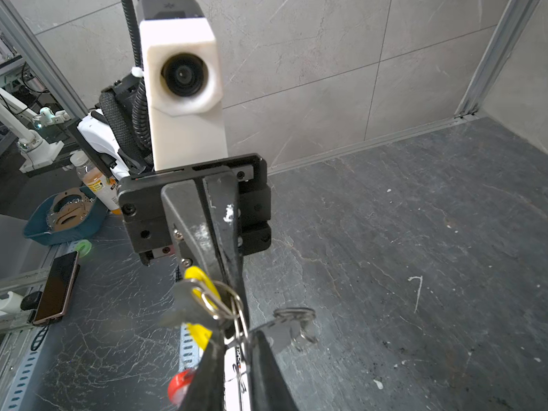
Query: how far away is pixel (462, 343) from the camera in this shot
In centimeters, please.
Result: I'd say 41.0 centimeters.
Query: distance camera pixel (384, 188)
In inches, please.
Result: It's about 24.1 inches away.
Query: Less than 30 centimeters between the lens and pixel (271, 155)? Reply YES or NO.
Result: NO
